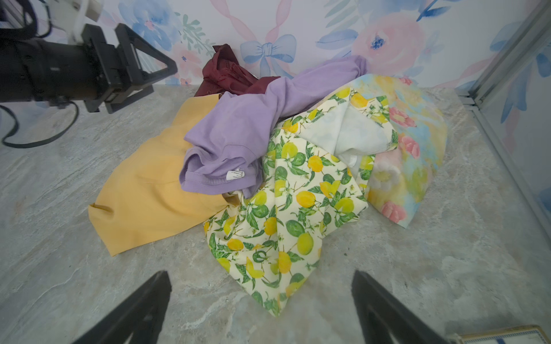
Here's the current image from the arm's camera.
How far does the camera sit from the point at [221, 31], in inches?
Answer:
Roughly 18.7 inches.
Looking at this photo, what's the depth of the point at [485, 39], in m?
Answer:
It's 0.392 meters away.
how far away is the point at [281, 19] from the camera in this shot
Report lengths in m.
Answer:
Depth: 0.434 meters.
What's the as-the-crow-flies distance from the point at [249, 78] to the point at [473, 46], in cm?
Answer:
About 48.2 centimeters, straight-line.
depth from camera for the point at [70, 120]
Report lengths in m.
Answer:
Roughly 0.538 meters from the viewpoint.
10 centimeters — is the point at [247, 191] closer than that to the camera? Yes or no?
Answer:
No
